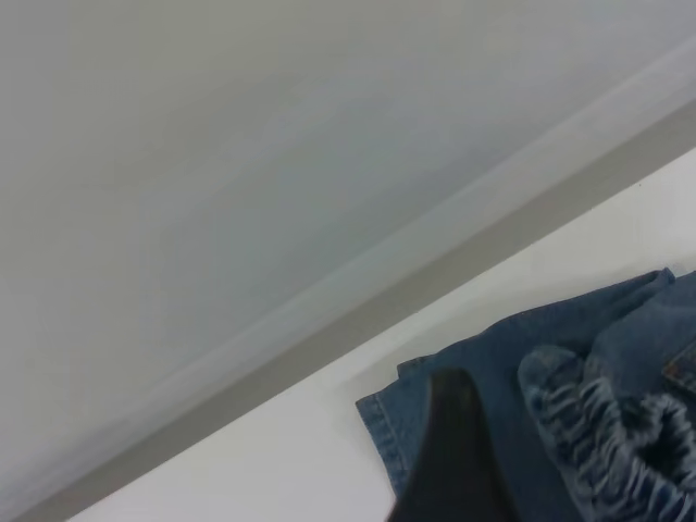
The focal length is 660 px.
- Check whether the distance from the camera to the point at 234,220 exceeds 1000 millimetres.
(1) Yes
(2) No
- (2)
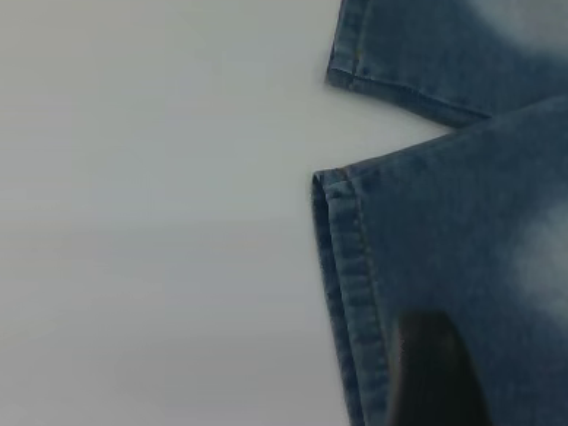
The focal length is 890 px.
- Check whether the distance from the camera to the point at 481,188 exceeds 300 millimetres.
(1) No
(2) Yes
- (2)
